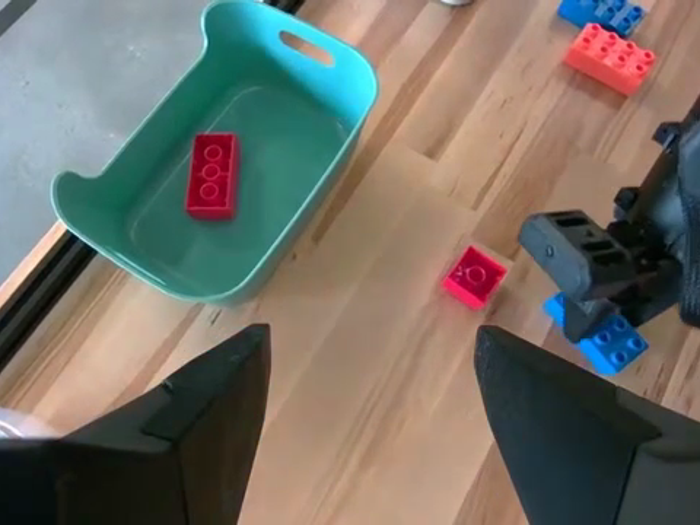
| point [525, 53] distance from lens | 41.9cm. |
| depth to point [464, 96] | 40.3cm. |
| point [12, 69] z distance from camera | 136.5cm. |
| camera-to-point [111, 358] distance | 33.0cm. |
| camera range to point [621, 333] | 31.8cm. |
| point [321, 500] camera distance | 30.3cm. |
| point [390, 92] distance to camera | 40.4cm. |
